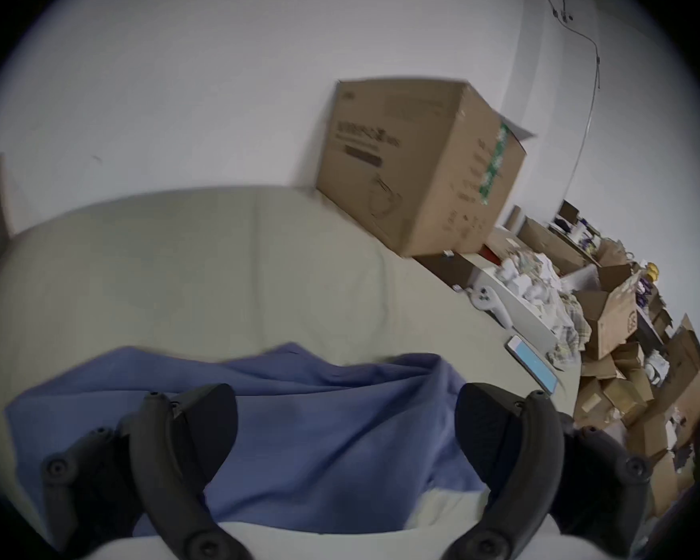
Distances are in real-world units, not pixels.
direct distance pixel [256, 311]–pixel [276, 315]: 30 millimetres
camera depth of pixel [355, 88]: 646 millimetres
excess range of pixel [420, 209] relative to pixel [256, 311]: 250 millimetres
pixel [149, 278] ↔ pixel [420, 209] distance: 603 millimetres
pixel [431, 278] depth: 523 millimetres
real distance pixel [355, 88] to pixel [431, 278]: 736 millimetres
